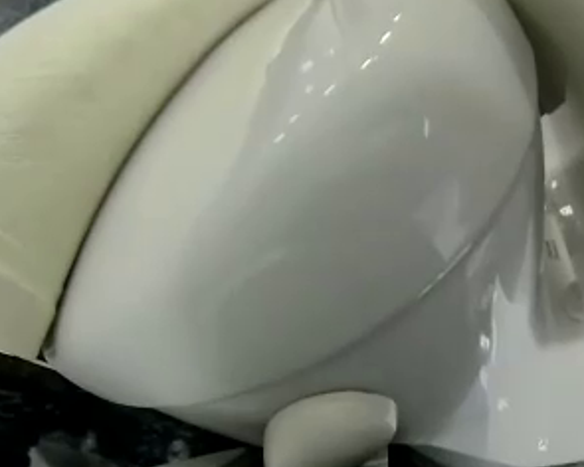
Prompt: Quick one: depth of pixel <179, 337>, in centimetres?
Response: 9.0

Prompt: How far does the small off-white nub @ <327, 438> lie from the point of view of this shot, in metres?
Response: 0.084

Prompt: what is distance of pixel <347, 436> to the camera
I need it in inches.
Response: 3.3

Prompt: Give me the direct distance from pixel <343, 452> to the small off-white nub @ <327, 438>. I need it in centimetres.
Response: 0.8

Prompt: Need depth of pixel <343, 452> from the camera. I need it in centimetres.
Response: 8.2

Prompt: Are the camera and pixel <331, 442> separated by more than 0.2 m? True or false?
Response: False.

